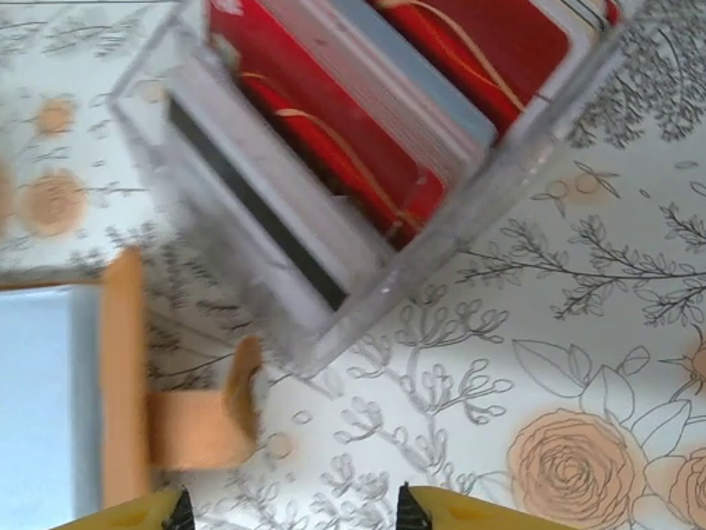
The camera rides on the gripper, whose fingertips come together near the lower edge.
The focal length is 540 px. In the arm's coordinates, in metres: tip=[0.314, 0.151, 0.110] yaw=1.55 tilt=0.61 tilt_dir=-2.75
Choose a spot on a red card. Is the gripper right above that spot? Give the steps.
Red card: at (476, 28)
Going straight down, the gripper lands at: (368, 439)
Gap right in the image ≈ 0.037 m
Gap up in the image ≈ 0.100 m
Image right, in the arm's axes = (cos(yaw), sin(yaw)) = (cos(1.55), sin(1.55)) = (0.021, 1.000)
Image up, in the arm's axes = (-sin(yaw), cos(yaw)) = (-1.000, 0.021)
Move = gap right × image right + gap up × image up = 0.037 × (0.021, 1.000) + 0.100 × (-1.000, 0.021) = (-0.099, 0.039) m
Goal = tip + move = (0.314, 0.151) + (-0.099, 0.039) = (0.215, 0.190) m
Distance to move = √((-0.099)² + 0.039²) = 0.106 m
Lined up (within 0.02 m)? 0.106 ≥ 0.02, so no
